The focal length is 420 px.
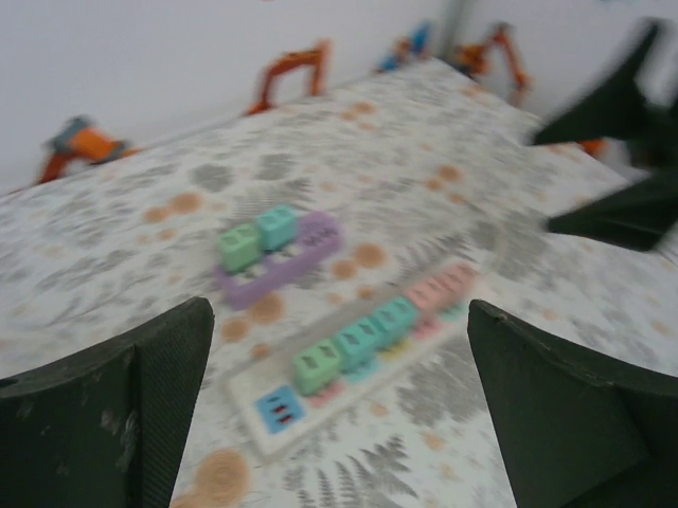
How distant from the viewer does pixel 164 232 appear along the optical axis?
51.7 centimetres

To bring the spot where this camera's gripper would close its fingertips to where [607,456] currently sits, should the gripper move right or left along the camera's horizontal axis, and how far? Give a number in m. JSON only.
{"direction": "right", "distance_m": 0.046}

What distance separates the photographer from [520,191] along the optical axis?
632 mm

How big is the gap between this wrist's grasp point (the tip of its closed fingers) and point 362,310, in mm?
329

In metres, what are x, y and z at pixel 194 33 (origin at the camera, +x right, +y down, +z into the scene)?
(-0.195, -0.308, 0.570)

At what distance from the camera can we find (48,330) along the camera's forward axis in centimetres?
42.3

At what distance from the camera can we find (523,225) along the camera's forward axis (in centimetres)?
58.6

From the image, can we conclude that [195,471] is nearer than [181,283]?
Yes

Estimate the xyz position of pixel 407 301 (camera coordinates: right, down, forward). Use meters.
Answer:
(0.069, 0.044, 0.398)

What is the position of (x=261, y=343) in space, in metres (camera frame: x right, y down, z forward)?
(-0.078, 0.094, 0.438)

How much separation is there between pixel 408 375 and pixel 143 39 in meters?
0.531

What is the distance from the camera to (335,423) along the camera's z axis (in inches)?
15.47

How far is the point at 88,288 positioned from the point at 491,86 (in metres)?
0.838

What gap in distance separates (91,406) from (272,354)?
0.362 metres

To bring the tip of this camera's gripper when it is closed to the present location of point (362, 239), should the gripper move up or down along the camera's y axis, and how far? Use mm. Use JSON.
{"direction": "up", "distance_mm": 38}

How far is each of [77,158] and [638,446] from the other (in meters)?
0.684

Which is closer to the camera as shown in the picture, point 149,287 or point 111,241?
point 149,287

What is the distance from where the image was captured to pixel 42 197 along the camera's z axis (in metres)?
0.533

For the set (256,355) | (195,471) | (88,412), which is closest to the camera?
(88,412)

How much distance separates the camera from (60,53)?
1.605 feet

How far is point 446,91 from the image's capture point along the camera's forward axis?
79.5 cm

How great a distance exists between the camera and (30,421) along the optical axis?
0.062 meters

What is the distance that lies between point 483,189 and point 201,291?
430mm

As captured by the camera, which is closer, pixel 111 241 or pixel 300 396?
pixel 300 396

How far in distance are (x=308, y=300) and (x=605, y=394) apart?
41.3 centimetres

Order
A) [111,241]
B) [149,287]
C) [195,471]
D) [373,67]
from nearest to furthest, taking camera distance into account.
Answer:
[195,471] → [149,287] → [111,241] → [373,67]

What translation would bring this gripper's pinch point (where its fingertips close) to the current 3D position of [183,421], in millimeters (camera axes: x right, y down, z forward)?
(-46, 31, -27)
